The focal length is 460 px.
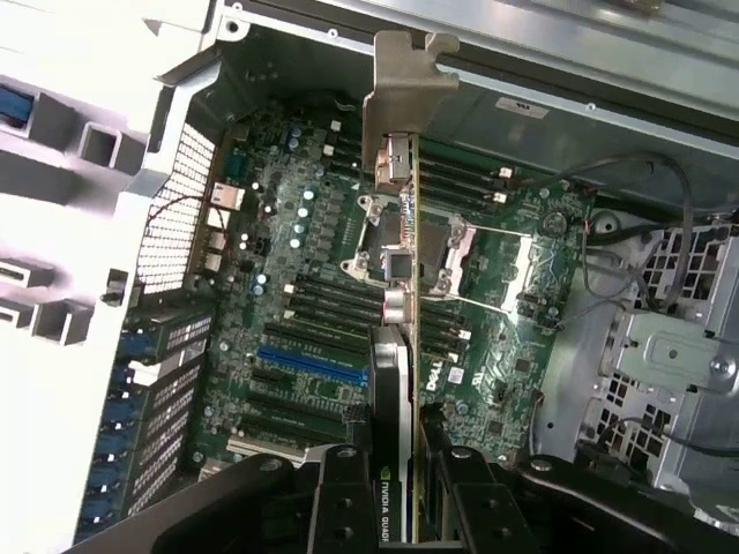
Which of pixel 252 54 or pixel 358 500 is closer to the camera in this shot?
pixel 358 500

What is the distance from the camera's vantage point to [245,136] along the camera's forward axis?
1.141 feet

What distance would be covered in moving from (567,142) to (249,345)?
0.29m

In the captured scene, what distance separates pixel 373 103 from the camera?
0.13 m

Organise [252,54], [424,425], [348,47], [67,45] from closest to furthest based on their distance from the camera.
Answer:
[424,425] < [348,47] < [252,54] < [67,45]

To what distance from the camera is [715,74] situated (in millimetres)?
408

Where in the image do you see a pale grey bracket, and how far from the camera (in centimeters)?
[405,87], 12.5 centimeters

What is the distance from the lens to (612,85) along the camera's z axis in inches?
9.15

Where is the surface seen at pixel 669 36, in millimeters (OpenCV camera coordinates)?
(272, -223, 406)

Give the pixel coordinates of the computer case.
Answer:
(553, 115)

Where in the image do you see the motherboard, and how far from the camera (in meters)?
(300, 287), 0.376 meters

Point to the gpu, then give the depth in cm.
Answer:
(392,368), 14.1 cm

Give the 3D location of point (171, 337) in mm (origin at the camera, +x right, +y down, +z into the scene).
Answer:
(-128, 36, 294)

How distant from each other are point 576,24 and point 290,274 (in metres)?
0.34

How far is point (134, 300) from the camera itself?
0.804ft

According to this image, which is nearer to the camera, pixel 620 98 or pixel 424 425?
pixel 424 425

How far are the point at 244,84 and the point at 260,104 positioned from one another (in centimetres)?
3.7

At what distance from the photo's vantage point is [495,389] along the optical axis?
1.279 feet

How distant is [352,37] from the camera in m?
0.23

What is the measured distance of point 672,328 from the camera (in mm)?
311

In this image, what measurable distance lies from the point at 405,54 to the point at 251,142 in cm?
27.4
